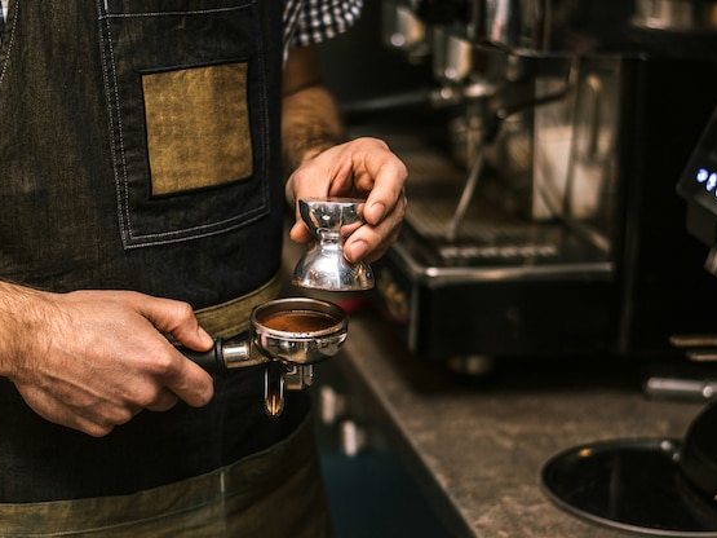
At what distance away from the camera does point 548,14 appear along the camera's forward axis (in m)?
1.42

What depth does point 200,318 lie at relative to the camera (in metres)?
1.13

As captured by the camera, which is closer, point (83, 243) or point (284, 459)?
point (83, 243)

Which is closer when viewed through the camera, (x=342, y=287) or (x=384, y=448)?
(x=342, y=287)

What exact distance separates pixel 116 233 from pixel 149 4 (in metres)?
0.21

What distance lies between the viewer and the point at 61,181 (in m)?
1.04

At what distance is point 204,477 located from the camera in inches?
46.3

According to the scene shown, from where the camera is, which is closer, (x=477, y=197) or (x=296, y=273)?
(x=296, y=273)

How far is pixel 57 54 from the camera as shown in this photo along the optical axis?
102cm

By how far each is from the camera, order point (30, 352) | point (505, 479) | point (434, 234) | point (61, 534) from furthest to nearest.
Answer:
point (434, 234)
point (505, 479)
point (61, 534)
point (30, 352)

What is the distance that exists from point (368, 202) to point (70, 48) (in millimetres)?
302

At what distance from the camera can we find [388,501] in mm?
1903

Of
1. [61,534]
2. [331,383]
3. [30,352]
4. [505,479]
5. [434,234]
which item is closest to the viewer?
[30,352]

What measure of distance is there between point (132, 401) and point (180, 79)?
32 cm

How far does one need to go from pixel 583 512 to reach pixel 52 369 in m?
0.60

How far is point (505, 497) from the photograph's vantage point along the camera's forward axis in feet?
4.20

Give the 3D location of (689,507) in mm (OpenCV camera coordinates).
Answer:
(353, 255, 1229)

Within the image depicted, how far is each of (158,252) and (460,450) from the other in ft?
1.67

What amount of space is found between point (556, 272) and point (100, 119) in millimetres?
688

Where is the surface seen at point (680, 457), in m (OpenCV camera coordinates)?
(0.36, 0.21, 1.30)

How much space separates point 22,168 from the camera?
1.02 metres

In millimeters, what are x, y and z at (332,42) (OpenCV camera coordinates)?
(-58, -509, 2570)

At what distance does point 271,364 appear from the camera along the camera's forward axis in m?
1.00
